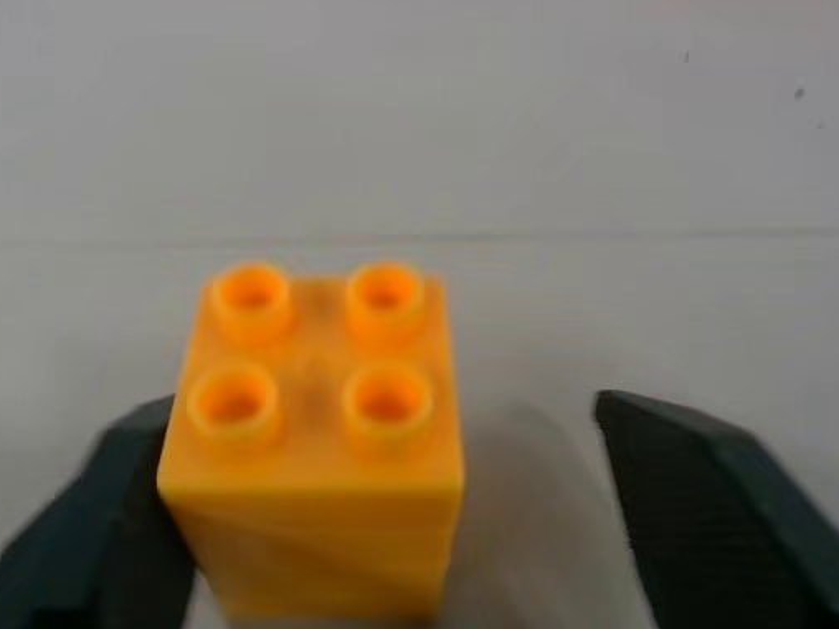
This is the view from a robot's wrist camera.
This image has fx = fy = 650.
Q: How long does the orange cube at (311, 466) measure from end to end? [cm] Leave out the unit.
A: 4.5
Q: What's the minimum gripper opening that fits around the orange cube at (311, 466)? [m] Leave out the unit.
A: 0.032
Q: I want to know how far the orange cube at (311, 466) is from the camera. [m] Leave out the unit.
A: 0.067
